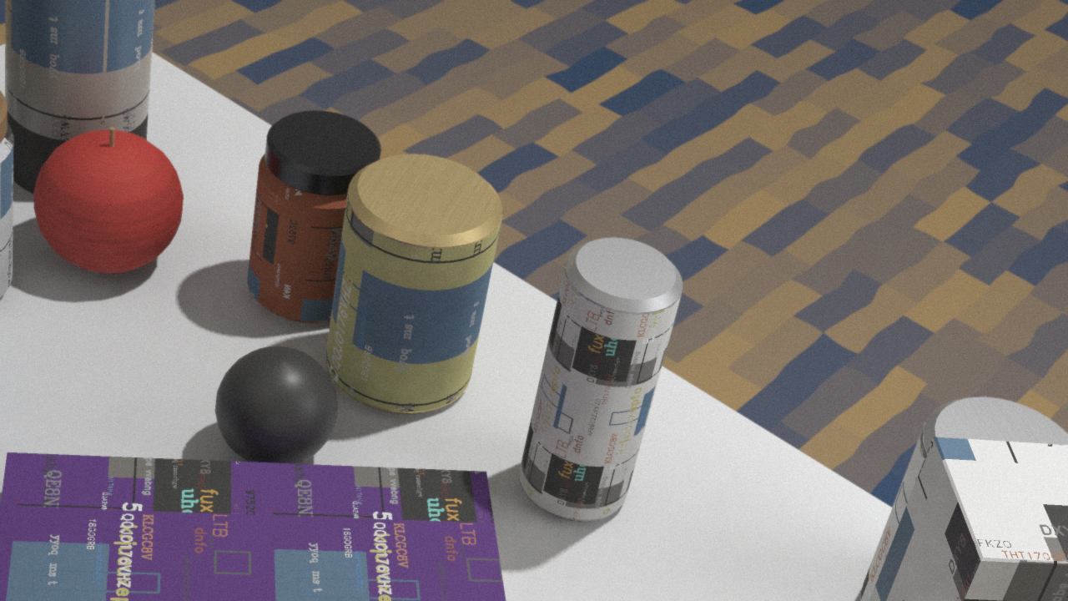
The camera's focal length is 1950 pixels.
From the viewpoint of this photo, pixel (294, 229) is 38.0 inches away.
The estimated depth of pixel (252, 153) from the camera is 44.1 inches.
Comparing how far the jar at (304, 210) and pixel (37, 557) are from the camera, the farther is the jar at (304, 210).
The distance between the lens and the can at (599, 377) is 34.1 inches.
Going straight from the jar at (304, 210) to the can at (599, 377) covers 7.3 inches.
